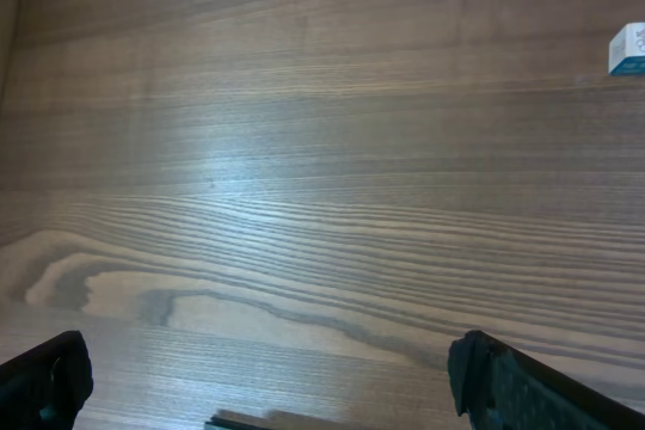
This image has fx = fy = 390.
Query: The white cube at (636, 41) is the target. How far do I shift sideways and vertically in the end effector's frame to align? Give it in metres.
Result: 0.301 m right / 0.062 m up
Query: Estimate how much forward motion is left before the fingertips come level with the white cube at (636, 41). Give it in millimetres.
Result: 284 mm
